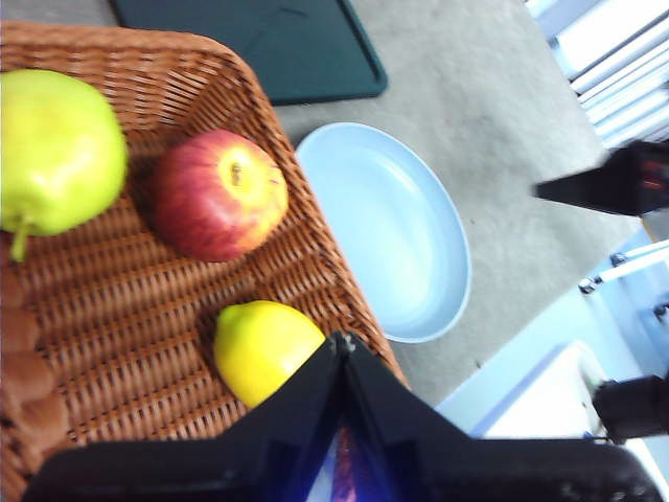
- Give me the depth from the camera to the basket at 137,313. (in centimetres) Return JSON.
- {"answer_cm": 26.9}
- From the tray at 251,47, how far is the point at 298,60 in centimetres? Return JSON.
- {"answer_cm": 4.9}
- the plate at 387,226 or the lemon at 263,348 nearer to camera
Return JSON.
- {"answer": "lemon"}
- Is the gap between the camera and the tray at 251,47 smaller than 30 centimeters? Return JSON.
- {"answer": false}
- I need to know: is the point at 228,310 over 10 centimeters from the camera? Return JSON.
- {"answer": true}
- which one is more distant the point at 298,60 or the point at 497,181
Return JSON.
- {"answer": "point at 497,181"}
